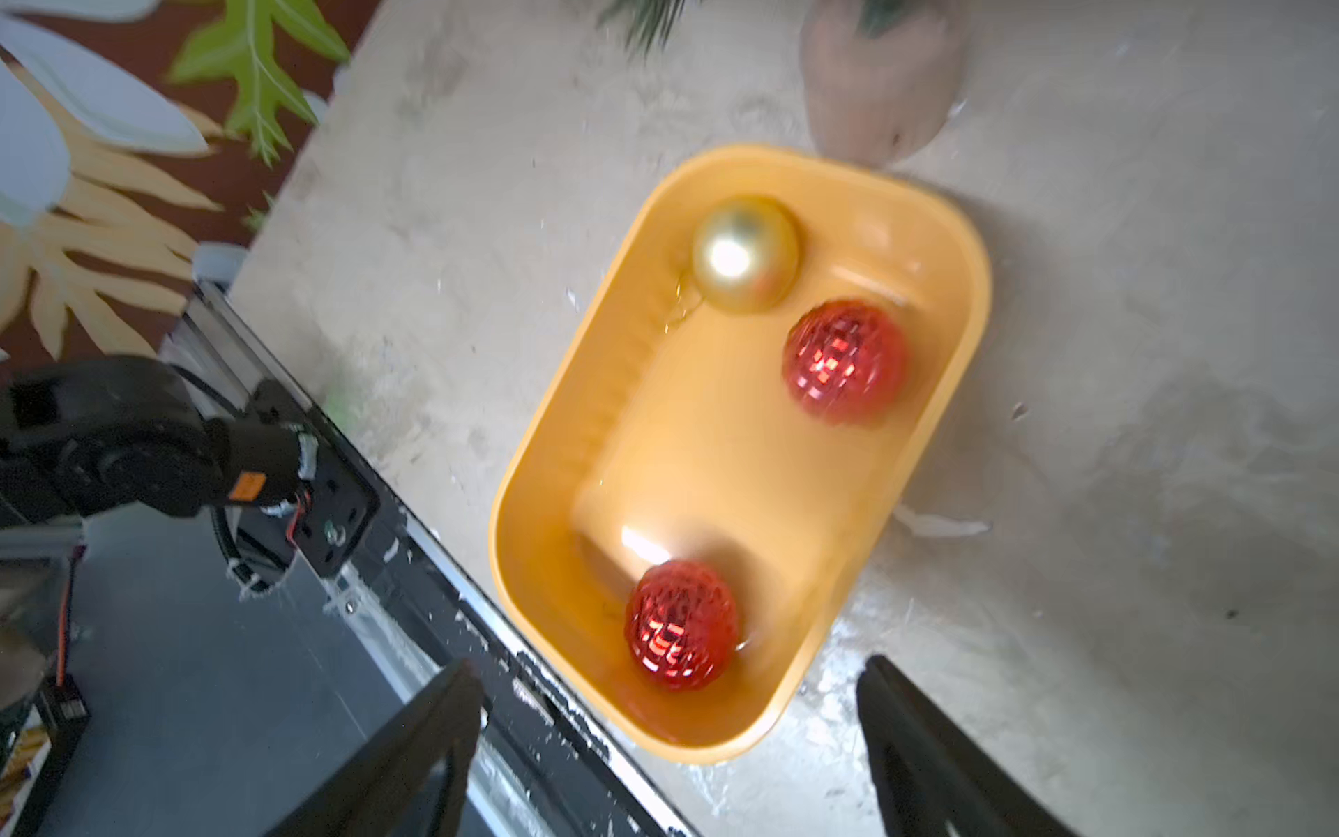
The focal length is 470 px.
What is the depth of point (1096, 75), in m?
0.233
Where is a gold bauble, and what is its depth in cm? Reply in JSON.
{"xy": [746, 242], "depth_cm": 23.4}
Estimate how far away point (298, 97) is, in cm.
52.5
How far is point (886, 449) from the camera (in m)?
0.233
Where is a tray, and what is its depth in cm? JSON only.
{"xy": [671, 457], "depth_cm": 27.6}
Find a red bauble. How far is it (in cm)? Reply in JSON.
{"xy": [681, 629], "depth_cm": 21.1}
